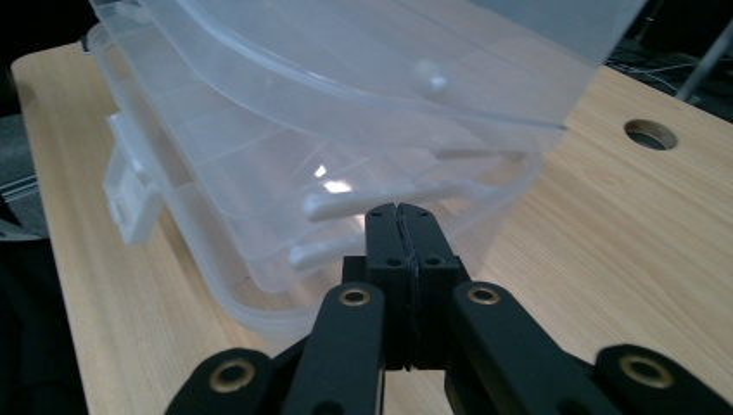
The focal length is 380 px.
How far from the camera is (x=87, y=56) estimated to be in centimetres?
47.8

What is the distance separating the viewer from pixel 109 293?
0.27m

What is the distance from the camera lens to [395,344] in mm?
80

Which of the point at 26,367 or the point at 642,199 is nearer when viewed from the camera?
the point at 26,367

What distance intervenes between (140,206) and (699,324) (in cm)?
36.4

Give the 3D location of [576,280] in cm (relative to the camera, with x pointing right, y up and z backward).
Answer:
(15.3, -5.3, -27.1)

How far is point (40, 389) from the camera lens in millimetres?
248

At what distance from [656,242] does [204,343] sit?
0.34 m

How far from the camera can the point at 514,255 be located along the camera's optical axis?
11.24 inches

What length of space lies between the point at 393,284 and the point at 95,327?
0.26 metres

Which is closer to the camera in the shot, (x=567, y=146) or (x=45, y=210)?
(x=45, y=210)

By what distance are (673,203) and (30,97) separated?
2.169 ft

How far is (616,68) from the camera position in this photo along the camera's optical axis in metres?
1.66

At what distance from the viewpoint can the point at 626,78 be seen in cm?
44.6

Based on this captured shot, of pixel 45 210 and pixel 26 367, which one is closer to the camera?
pixel 26 367

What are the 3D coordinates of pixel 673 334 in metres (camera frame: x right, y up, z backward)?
(0.202, -0.084, -0.245)

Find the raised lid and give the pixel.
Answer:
(363, 59)

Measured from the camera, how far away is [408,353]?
80mm
